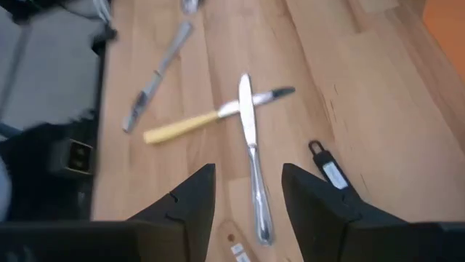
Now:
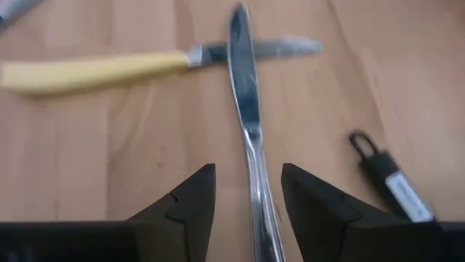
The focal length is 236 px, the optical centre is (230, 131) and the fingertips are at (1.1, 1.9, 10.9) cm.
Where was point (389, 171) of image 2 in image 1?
[325, 161]
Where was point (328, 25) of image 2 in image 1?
[301, 72]
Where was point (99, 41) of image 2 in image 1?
[178, 112]
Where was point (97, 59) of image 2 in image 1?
[178, 121]
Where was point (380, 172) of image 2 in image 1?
[320, 162]
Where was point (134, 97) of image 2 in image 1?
[196, 138]
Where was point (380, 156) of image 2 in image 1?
[323, 154]
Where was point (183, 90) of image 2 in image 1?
[218, 130]
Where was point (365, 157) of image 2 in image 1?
[315, 155]
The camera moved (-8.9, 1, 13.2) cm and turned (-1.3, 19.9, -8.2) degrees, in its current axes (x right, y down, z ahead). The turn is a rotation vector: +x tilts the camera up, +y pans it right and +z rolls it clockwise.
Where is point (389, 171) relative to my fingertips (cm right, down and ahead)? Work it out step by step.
Same point in image 1: (325, 161)
Lens distortion: small
With the camera's turn undone = (325, 161) rotated by (1.3, -19.9, 8.2) degrees = (234, 160)
Disparity in x = 234 - 389 = -155 px
Pixels from centre = 234 - 230 = 4 px
Depth = (focal length * move right - pixels from centre * move ahead) / disparity = (236 * (-8.9) - 4 * 13.2) / (-155) = (-2100.4 - 52.8) / (-155) = -2153.2 / (-155) = 13.9 cm
Right of the camera = (x - centre x) * depth / focal length = (389 - 230) * 13.9 / 236 = 9.4 cm
Down from the camera = (y - centre y) * depth / focal length = (171 - 131) * 13.9 / 236 = 2.4 cm
From the fingertips = (right, down, depth) - fingertips = (9.4, 2.4, 13.9) - (1.1, 1.9, 10.9) = (8.3, 0.5, 3.0) cm
Is that point where the fingertips would close? no
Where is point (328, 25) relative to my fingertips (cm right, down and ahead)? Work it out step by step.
Same point in image 1: (301, 72)
Lens distortion: small
With the camera's turn undone = (301, 72) rotated by (1.3, -19.9, 8.2) degrees = (225, 74)
Disparity in x = 225 - 328 = -103 px
Pixels from centre = 225 - 230 = -5 px
Depth = (focal length * move right - pixels from centre * move ahead) / disparity = (236 * (-8.9) - (-5) * 13.2) / (-103) = (-2100.4 - (-66)) / (-103) = -2034.4 / (-103) = 19.8 cm
Right of the camera ≈ 8.3 cm
Down from the camera ≈ -9.0 cm
From the fingertips = (right, down, depth) - fingertips = (8.3, -9.0, 19.8) - (1.1, 1.9, 10.9) = (7.2, -10.9, 8.9) cm
Is that point where the fingertips would close? no
